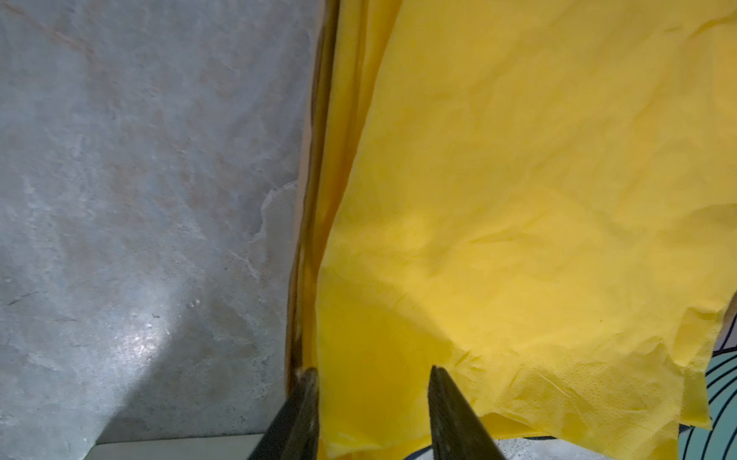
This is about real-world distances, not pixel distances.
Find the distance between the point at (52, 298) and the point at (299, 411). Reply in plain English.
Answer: A string stretched from the point at (52, 298) to the point at (299, 411) would measure 14.6 cm.
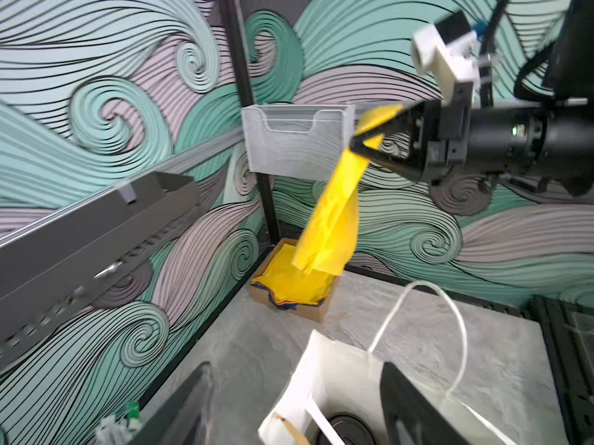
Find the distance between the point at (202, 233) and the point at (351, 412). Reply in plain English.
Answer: A string stretched from the point at (202, 233) to the point at (351, 412) would measure 49.5 cm.
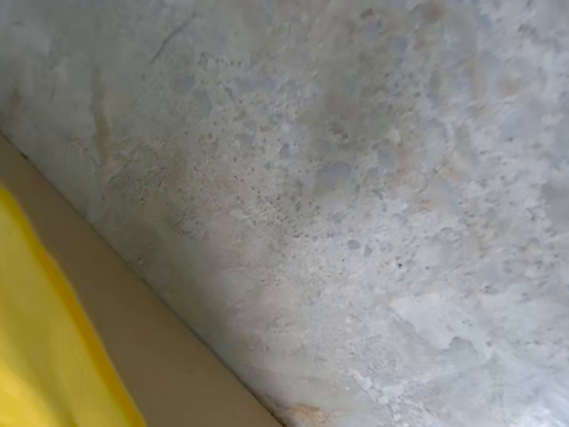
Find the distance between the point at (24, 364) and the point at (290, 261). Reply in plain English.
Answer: A string stretched from the point at (24, 364) to the point at (290, 261) would measure 7.6 cm.
